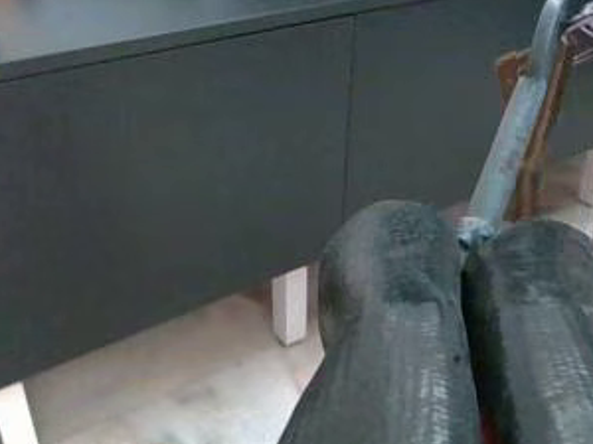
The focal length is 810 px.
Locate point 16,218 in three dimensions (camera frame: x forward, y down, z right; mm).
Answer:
(742, -4, -246)

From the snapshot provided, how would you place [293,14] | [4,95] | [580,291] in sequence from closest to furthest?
[580,291] → [4,95] → [293,14]

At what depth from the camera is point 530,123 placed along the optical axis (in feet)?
0.419

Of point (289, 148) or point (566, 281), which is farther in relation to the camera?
point (289, 148)

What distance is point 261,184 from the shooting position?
0.885 m

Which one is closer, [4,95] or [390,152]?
[4,95]

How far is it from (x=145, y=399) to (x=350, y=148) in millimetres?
451

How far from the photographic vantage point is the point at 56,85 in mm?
705

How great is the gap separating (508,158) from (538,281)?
0.045 metres

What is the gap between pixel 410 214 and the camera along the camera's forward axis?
0.099 m

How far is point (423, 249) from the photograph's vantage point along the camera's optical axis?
0.090 meters

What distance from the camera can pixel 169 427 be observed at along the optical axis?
106.5cm

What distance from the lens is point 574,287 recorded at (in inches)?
3.12

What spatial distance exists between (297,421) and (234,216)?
814 millimetres

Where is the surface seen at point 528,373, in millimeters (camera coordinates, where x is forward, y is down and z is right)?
(65, 13, 19)

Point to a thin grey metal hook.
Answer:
(518, 133)

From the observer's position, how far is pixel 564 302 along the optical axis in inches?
2.96
